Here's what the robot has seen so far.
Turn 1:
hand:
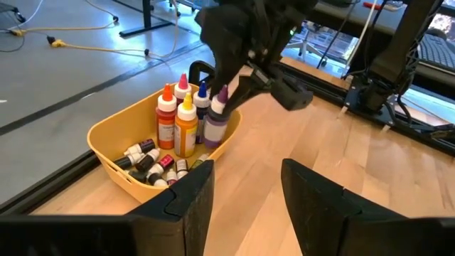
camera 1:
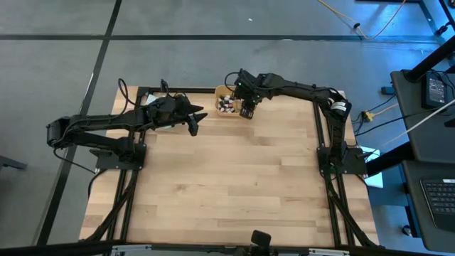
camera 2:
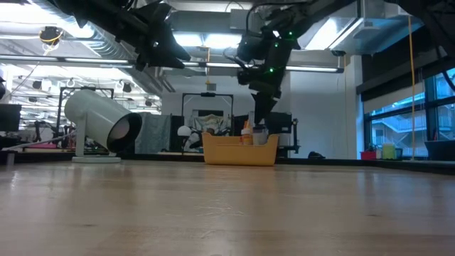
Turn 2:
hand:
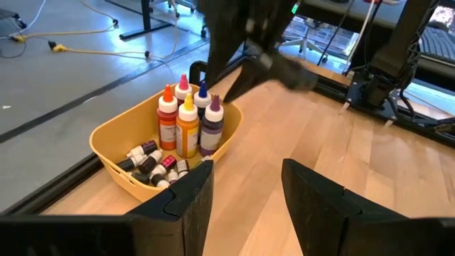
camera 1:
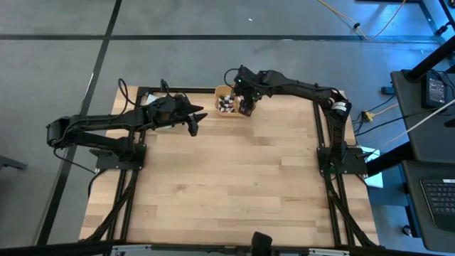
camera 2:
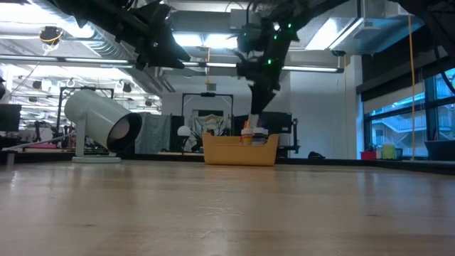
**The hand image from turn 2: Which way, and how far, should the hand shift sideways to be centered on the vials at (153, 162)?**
Left by 5.1 in.

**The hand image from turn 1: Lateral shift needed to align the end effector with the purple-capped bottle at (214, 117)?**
Left by 1.3 in.

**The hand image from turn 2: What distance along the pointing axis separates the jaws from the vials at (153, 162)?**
8.7 in.

